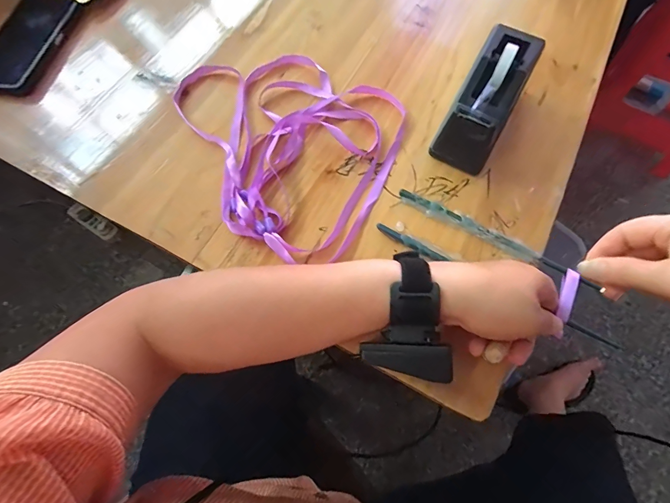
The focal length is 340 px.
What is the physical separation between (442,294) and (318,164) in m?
0.206

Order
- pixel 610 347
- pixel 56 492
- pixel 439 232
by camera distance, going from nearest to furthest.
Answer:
pixel 56 492 → pixel 439 232 → pixel 610 347

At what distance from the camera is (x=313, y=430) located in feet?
2.008

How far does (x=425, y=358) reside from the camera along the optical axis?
0.855 ft

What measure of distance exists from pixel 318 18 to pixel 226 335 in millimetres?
434

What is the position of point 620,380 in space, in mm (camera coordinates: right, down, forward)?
(825, 373, 950)

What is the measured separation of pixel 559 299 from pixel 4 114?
26.12 inches

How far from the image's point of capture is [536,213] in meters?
0.344

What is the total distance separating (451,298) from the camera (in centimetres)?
23.9

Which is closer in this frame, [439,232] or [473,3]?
[439,232]

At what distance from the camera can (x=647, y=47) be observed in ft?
3.154

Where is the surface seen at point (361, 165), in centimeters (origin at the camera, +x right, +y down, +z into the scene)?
(3.0, -9.5, 37.1)

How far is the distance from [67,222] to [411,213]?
1.423 m

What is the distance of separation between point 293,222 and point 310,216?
1.8cm

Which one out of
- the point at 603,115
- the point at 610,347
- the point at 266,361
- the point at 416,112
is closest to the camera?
the point at 266,361

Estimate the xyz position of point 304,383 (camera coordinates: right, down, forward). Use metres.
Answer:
(-0.084, 0.376, 0.994)

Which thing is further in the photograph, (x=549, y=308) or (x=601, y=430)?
(x=601, y=430)

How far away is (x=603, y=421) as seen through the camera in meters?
0.519

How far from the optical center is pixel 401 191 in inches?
13.75

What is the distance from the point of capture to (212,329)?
266 millimetres

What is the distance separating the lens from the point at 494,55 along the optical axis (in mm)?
335

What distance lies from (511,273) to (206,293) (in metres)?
0.226

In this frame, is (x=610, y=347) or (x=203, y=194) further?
(x=610, y=347)
